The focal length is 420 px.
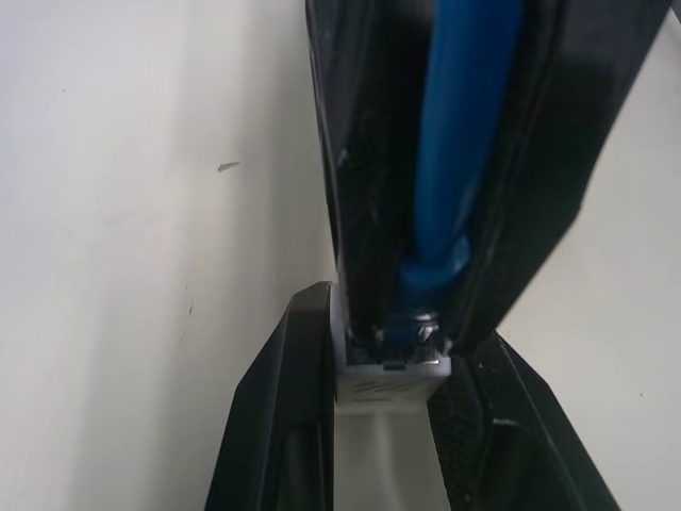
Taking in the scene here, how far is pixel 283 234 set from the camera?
0.117 m

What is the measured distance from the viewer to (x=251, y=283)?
110mm

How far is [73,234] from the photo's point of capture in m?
0.114

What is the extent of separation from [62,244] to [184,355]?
48mm

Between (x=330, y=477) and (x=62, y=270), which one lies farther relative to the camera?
(x=62, y=270)

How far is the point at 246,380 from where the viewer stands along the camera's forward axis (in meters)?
0.064

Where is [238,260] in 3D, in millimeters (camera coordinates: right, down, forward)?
(-27, 1, 113)

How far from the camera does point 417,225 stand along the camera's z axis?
0.052 m

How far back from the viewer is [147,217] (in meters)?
0.118

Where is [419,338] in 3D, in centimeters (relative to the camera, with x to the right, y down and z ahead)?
(1.2, 1.2, 6.2)

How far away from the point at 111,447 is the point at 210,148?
0.085 m

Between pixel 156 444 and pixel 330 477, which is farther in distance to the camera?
pixel 156 444

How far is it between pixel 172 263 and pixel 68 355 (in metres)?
0.032

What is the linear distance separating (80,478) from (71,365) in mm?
25

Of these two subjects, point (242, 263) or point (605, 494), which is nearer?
point (605, 494)

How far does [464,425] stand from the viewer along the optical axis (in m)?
0.065

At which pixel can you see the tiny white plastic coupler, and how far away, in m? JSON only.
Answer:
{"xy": [388, 373], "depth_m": 0.067}

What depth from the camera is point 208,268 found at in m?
0.111
